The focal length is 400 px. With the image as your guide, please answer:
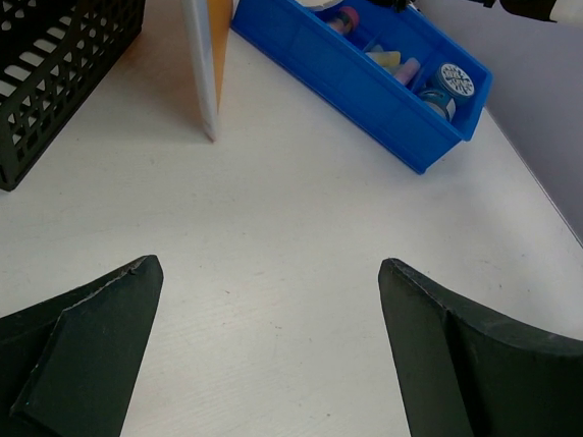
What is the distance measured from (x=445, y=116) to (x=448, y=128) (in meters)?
0.053

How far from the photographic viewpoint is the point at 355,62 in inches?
19.28

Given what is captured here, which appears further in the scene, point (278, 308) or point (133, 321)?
point (278, 308)

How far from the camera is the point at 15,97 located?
0.901ft

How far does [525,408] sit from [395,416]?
1.167ft

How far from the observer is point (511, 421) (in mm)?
65

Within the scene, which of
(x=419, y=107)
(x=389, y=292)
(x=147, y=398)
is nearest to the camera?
(x=389, y=292)

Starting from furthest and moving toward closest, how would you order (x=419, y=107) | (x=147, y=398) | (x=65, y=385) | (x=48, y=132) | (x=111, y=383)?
(x=419, y=107) → (x=48, y=132) → (x=147, y=398) → (x=111, y=383) → (x=65, y=385)

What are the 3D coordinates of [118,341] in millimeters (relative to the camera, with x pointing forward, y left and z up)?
(113, 49, -35)

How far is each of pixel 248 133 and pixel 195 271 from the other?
18.3 centimetres

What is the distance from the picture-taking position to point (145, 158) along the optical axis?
39.4 cm

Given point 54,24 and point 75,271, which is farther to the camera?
point 54,24

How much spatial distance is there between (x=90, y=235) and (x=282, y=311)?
0.184m

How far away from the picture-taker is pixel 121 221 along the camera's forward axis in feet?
1.161

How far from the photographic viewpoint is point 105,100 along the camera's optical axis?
15.95 inches

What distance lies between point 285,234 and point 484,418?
13.79 inches

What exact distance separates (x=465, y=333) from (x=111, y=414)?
0.095 metres

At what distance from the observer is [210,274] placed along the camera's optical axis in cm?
36.5

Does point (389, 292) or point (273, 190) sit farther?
point (273, 190)

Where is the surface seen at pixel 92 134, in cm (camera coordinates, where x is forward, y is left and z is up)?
(38.1, 19.3, 8.1)

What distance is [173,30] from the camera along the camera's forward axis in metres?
0.492

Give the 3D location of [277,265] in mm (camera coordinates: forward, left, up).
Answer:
(399, 14, -47)

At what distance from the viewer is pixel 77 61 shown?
0.349 metres
